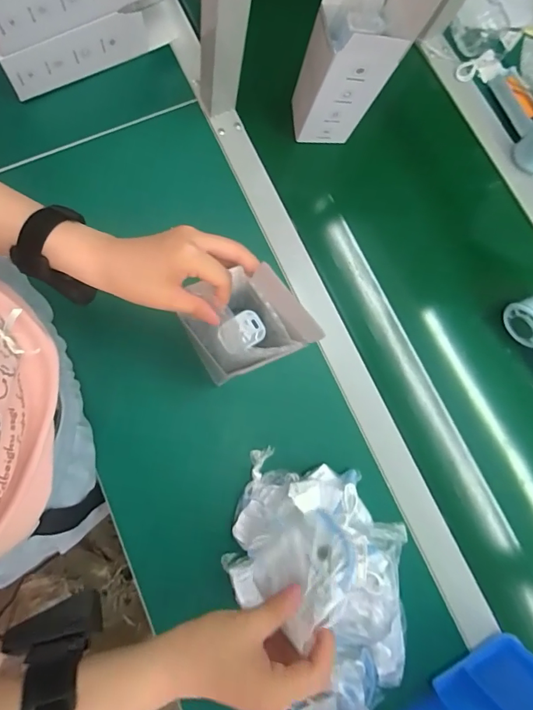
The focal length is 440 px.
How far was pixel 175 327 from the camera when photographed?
511mm

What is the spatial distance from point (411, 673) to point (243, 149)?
0.641 metres

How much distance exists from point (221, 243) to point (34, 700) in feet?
1.096

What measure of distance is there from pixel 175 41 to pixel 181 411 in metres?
0.534

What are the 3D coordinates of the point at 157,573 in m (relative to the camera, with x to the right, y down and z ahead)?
(-0.122, 0.225, 0.508)

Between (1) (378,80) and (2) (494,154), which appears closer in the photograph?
(1) (378,80)

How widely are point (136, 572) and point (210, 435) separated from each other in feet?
0.514

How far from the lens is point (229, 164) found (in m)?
0.571

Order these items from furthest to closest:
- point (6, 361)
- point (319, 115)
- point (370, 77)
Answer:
point (319, 115) → point (370, 77) → point (6, 361)

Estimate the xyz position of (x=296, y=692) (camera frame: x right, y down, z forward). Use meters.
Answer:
(0.015, 0.212, 0.335)

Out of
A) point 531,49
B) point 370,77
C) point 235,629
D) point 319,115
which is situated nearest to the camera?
point 235,629

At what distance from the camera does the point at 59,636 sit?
1.189 ft

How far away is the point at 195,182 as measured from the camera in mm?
584

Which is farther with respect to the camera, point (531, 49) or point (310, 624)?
point (531, 49)

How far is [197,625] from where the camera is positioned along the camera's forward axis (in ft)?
1.193

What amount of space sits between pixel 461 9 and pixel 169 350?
0.658 meters

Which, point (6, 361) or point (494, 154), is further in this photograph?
point (494, 154)

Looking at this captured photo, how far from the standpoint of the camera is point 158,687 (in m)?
0.346

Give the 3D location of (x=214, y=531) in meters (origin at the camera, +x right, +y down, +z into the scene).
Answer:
(-0.062, 0.187, 0.525)

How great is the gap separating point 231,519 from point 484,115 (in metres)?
0.644

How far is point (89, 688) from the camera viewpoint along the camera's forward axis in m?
0.335

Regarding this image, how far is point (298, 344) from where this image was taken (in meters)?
0.354

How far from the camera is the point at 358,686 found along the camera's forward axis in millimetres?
504
